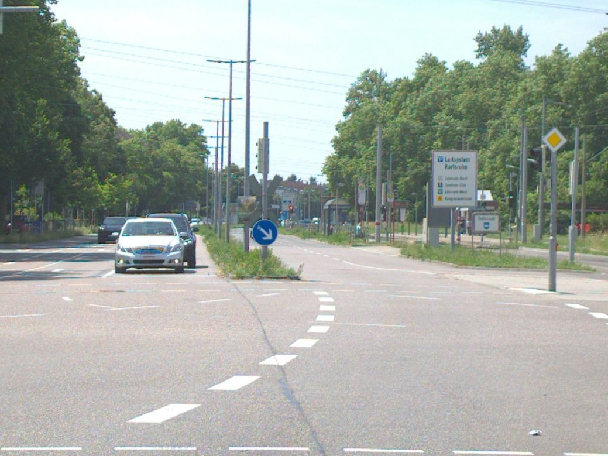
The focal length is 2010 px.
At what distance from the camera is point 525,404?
1646 cm

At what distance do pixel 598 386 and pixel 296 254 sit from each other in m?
27.7

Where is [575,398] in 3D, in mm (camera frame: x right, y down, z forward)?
(2287, 1433, 16984)

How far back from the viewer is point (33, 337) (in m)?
24.2

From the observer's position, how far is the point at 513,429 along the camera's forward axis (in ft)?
47.2

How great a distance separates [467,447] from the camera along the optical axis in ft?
43.5

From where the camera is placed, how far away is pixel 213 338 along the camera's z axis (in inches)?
963

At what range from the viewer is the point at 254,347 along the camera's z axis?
22680mm

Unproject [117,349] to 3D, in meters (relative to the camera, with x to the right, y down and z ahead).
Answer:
(-2.06, 1.33, 22.11)

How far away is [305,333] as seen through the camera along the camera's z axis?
2577 cm

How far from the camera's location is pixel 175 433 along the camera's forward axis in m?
13.5

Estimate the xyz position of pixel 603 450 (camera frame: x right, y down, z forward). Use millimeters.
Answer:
(1976, 1456, 13280)

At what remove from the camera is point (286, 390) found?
1726cm

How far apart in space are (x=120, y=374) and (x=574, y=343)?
785 centimetres
